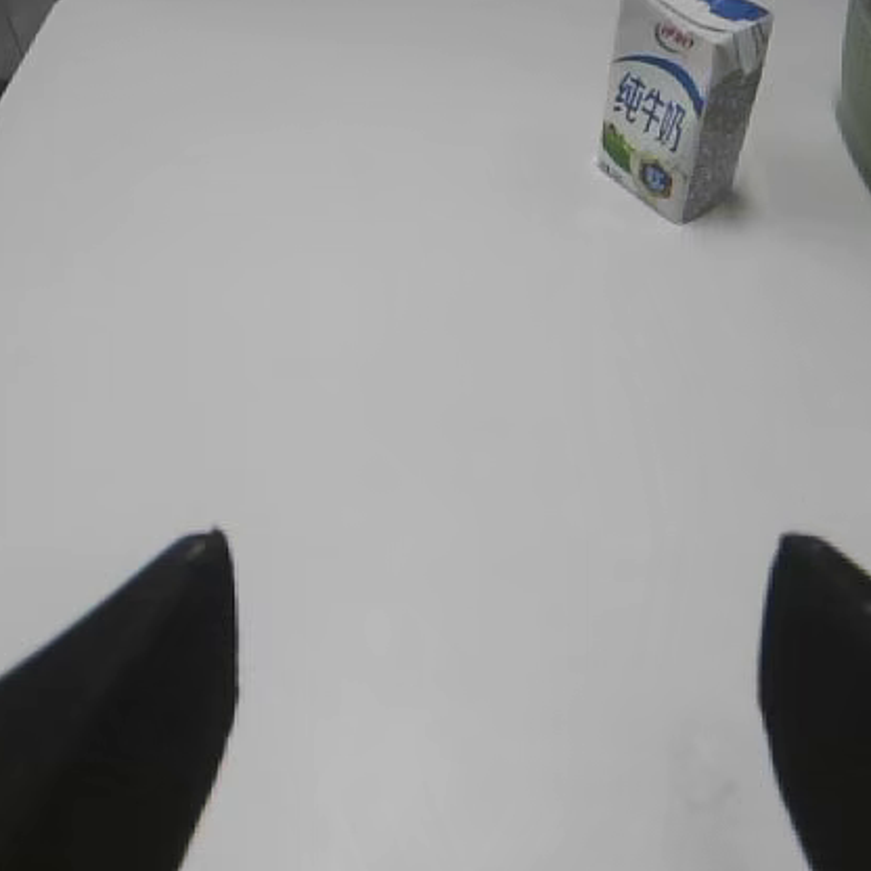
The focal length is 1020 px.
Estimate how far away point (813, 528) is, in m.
0.401
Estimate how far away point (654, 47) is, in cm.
48.1
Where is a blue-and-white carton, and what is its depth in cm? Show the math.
Location: (689, 53)
Edge pixels: (609, 78), (751, 107)
Apparent size = √((751 - 609)² + (107 - 78)²) = 145 px
True size ≈ 7.1 cm
Distance from the camera = focal length × true size / apparent size = 1020 × 7.1 / 145 = 49.9 cm
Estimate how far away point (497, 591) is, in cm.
38.3
